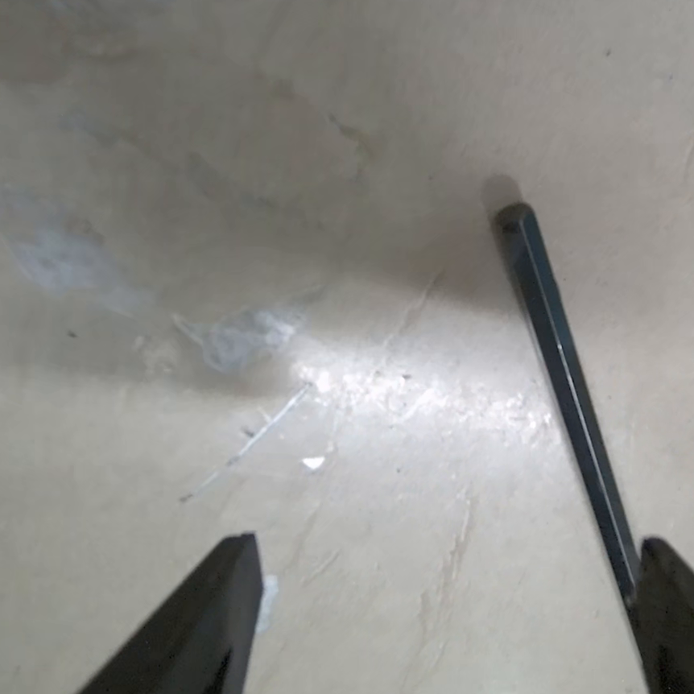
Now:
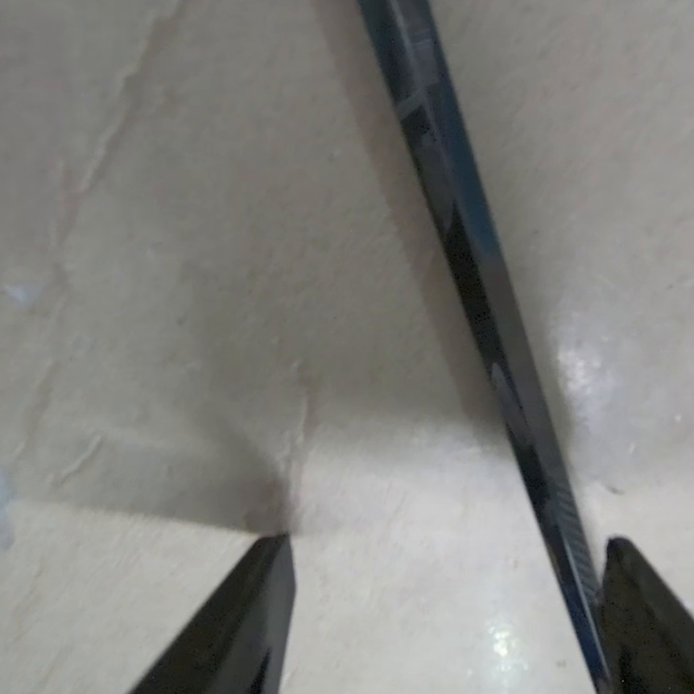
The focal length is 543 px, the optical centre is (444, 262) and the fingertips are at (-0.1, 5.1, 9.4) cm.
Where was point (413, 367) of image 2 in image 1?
[535, 484]
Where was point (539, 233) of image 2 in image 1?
[611, 398]
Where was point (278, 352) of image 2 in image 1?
[454, 483]
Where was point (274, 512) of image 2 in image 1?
[441, 589]
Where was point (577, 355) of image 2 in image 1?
[635, 467]
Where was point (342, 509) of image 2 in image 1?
[484, 584]
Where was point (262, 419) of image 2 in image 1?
[441, 525]
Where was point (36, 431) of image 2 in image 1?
[300, 548]
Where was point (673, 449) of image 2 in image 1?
out of view
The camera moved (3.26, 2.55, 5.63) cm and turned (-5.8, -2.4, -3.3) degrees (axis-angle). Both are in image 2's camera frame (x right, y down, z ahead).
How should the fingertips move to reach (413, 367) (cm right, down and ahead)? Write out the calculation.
Same point in image 1: (535, 484)
Lens distortion: small
With the camera's turn undone = (535, 484) rotated by (5.8, 2.4, 3.3) degrees = (544, 429)
Shift in x = 544 − 413 = 131 px
Pixels from centre = 544 − 444 = 100 px
Depth = (focal length × move right − pixels from centre × move ahead) ÷ shift = (543 × 3.26 − 100 × 5.63) ÷ 131 = (1770.18 − 563) ÷ 131 = 1207.18 ÷ 131 = 9.2 cm
Right of the camera = (x − centre x) × depth ÷ focal length = (413 − 444) × 9.2 ÷ 543 = -0.5 cm
Down from the camera = (y − centre y) × depth ÷ focal length = (367 − 262) × 9.2 ÷ 543 = 1.8 cm
From the fingertips = (right, down, depth) − fingertips = (-0.5, 1.8, 9.2) − (-0.1, 5.1, 9.4) = (-0.4, -3.3, -0.2) cm
Would closing now pinch that exact spot? no
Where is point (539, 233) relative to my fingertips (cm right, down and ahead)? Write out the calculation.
Same point in image 1: (611, 398)
Lens distortion: small, but non-square pixels can throw off triangulation
Depth ≈ 8.4 cm
Right of the camera = (x − centre x) × depth ÷ focal length = (539 − 444) × 8.4 ÷ 543 = 1.5 cm
Down from the camera = (y − centre y) × depth ÷ focal length = (233 − 262) × 8.4 ÷ 543 = -0.4 cm
From the fingertips = (right, down, depth) − fingertips = (1.5, -0.4, 8.4) − (-0.1, 5.1, 9.4) = (1.6, -5.5, -1.0) cm
Would closing now pinch that exact spot? no
